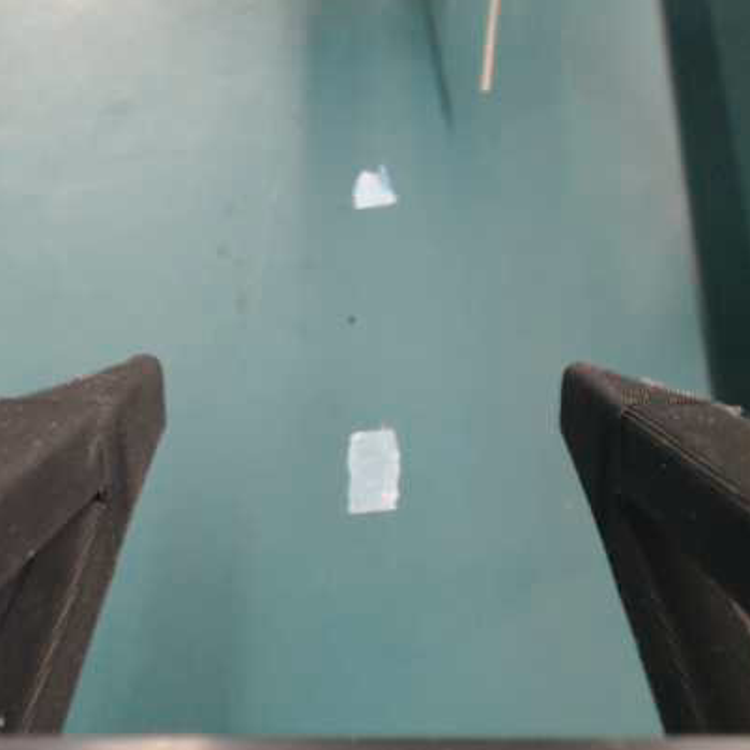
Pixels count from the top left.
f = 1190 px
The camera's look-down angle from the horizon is 60°.
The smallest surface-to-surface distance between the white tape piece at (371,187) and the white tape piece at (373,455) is 58 mm.
